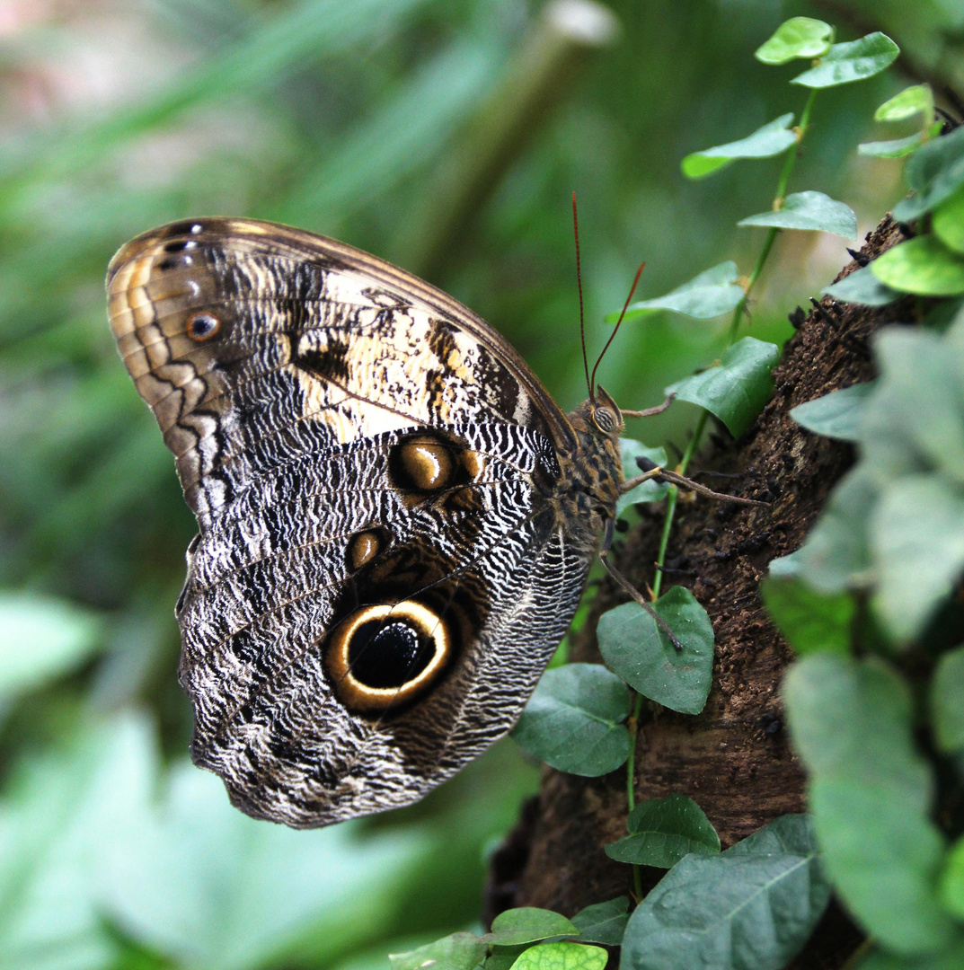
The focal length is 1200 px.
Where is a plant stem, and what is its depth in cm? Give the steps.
Location: (695, 437)
Edges: (637, 897), (812, 94)
Apparent span = √((812 - 637)² + (897 - 94)²) = 822 px
Actual span ≈ 10.0 cm
Distance = focal length × actual span / apparent span = 1200 × 10.0 / 822 = 14.6 cm
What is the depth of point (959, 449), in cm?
9.1
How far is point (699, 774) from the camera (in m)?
0.133
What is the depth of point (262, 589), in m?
0.166
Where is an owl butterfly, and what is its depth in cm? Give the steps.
Location: (354, 510)
Edges: (271, 224), (431, 787)
Apparent span = √((431 - 271)² + (787 - 224)²) = 585 px
Actual span ≈ 8.1 cm
Distance = focal length × actual span / apparent span = 1200 × 8.1 / 585 = 16.6 cm
